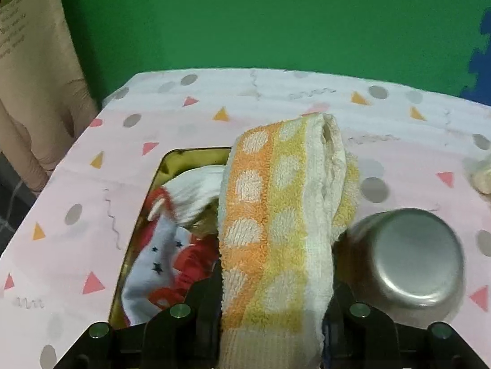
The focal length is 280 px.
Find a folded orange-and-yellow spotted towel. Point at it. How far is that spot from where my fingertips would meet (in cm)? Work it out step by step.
Where the fingertips would meet: at (270, 259), depth ~ 13.1 cm
Folded orange-and-yellow spotted towel: at (272, 236), depth ~ 10.1 cm
Ahead = object depth - fingertip depth = 10.1 - 13.1 = -3.0 cm
Right of the fingertips ~ 0.1 cm
Down from the fingertips ~ -1.7 cm
Straight-line distance = sqrt(ahead**2 + right**2 + down**2) = sqrt((-3.0)**2 + 0.1**2 + (-1.7)**2) = 3.4 cm
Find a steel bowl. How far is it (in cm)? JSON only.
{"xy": [411, 264], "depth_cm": 18.4}
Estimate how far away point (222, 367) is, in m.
0.074
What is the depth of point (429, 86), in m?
0.375
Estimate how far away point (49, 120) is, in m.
0.365
